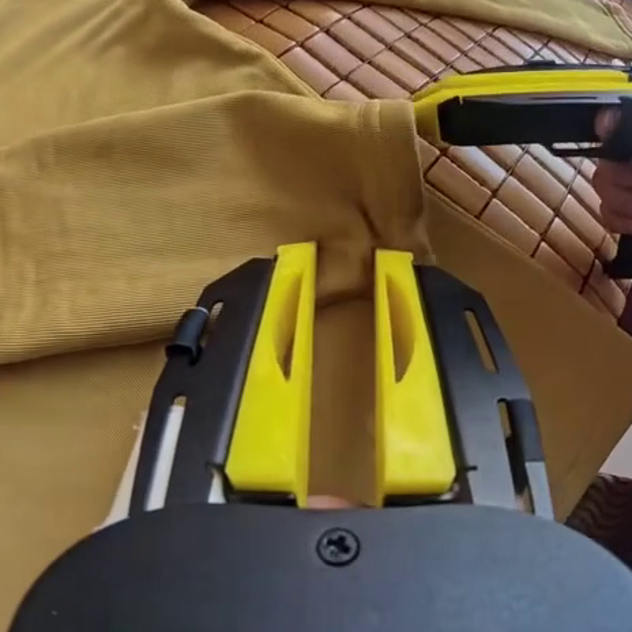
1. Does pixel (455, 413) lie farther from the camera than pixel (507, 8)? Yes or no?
No.
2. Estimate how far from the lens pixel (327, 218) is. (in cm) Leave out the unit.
16.6
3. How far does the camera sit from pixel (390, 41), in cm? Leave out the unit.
22.3
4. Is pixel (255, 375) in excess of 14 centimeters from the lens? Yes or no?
No.
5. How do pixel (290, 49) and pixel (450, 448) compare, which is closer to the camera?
pixel (450, 448)
